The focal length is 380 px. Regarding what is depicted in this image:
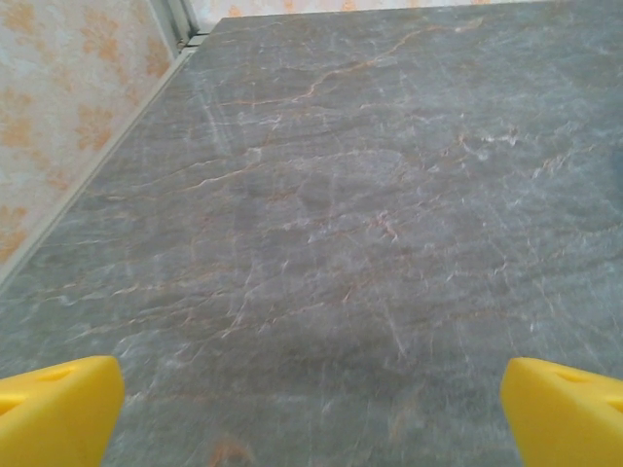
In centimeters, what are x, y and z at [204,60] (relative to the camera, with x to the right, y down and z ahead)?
(-10.4, -17.8, 39.0)

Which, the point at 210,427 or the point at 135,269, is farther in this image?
the point at 135,269

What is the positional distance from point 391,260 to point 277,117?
6.43 inches

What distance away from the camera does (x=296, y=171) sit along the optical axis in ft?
0.86

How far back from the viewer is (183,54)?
1.358 ft

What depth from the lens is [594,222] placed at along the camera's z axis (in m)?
0.20

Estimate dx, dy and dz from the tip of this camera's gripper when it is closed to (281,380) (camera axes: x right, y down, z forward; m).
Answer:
(-0.013, 0.032, 0.082)

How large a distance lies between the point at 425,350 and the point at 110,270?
7.30 inches

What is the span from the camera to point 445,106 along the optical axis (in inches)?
11.21

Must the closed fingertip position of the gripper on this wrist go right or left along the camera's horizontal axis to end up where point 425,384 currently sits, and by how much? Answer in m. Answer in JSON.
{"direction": "right", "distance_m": 0.050}

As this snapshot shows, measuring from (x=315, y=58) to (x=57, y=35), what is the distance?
23.1cm

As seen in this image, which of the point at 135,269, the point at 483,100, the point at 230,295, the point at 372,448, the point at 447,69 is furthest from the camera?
the point at 447,69

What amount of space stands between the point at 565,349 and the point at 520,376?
0.10 metres

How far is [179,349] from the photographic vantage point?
0.19 metres

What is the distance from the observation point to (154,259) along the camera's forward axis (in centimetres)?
23.2

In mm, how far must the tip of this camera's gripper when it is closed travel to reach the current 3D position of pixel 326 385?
84

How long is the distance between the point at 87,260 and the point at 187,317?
0.09 metres

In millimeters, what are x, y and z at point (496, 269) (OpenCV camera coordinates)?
(97, 18, 195)

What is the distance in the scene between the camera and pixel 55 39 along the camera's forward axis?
33.5cm

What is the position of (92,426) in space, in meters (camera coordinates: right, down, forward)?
(-0.046, 0.042, 0.082)

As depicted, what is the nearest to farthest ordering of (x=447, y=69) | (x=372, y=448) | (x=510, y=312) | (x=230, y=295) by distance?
(x=372, y=448) < (x=510, y=312) < (x=230, y=295) < (x=447, y=69)

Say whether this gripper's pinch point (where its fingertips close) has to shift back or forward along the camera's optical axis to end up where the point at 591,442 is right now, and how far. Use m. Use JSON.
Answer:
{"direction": "back", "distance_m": 0.027}

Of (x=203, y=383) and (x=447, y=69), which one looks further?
(x=447, y=69)

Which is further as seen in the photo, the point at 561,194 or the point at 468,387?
the point at 561,194

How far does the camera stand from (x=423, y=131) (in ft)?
0.89

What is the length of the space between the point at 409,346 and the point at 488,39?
0.30m

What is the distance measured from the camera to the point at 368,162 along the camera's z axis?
258 millimetres
